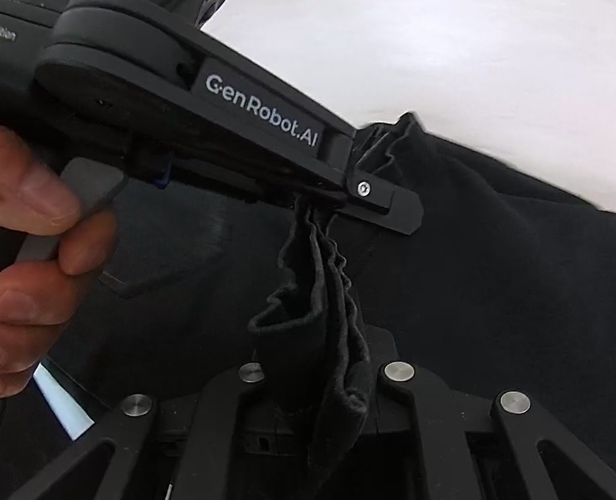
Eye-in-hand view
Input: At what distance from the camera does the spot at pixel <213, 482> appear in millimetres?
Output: 55 millimetres
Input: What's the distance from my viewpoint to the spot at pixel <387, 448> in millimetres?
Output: 74 millimetres
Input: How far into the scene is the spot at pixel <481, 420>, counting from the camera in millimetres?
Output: 70 millimetres
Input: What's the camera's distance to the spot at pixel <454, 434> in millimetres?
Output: 63 millimetres
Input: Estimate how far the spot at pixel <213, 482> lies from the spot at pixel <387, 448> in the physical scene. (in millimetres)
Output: 39 millimetres
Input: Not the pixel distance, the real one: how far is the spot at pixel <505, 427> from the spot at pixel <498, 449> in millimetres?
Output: 7 millimetres
